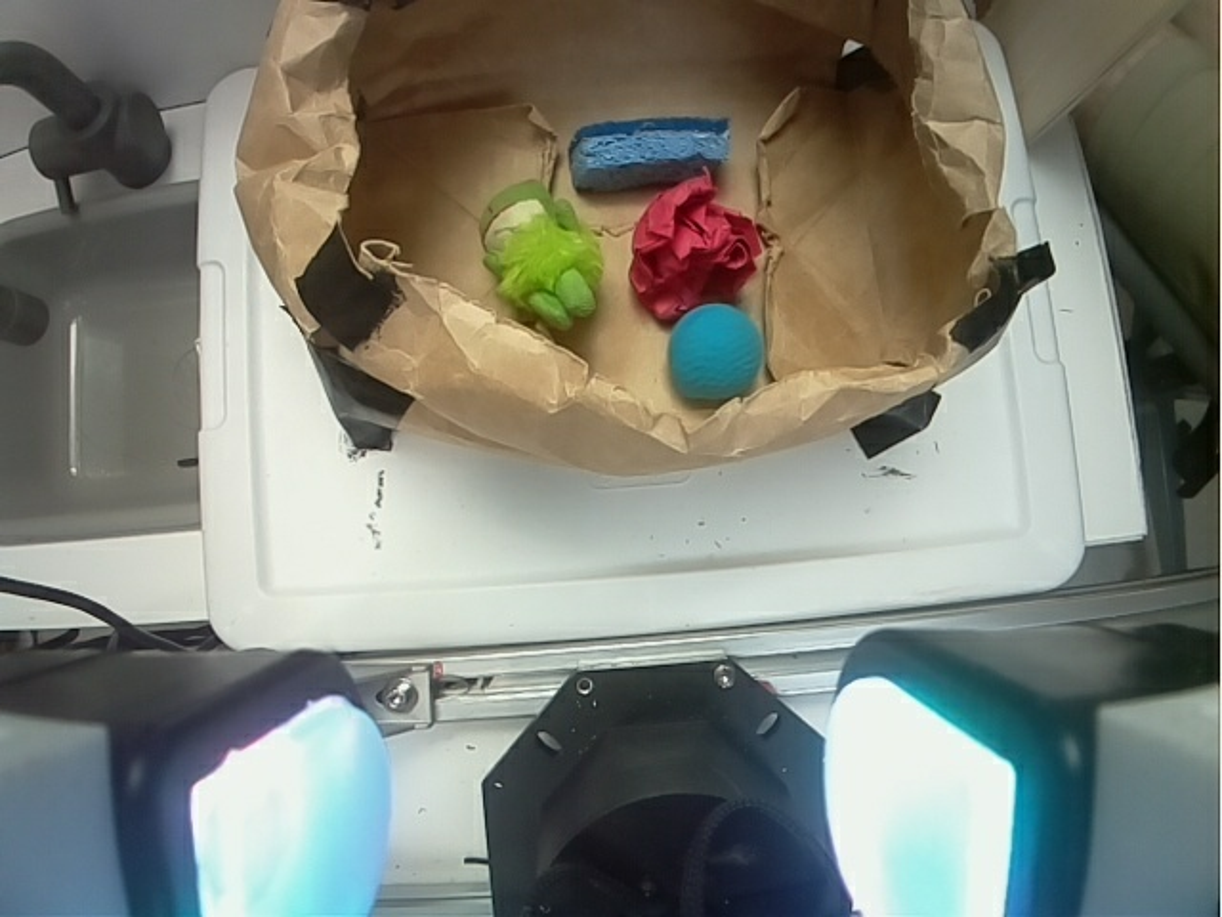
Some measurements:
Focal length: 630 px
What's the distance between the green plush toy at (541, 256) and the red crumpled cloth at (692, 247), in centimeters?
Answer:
Somewhere around 6.1cm.
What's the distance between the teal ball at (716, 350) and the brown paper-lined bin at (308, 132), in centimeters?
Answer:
Somewhere around 17.1cm.
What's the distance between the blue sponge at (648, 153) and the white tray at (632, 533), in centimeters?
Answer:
Somewhere around 16.9cm.
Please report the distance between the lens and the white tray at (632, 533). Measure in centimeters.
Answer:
28.9cm from the camera.
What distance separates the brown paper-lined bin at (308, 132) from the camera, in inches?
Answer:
I'd say 7.6in.
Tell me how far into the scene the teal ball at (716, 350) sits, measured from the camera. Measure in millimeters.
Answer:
Around 265mm.
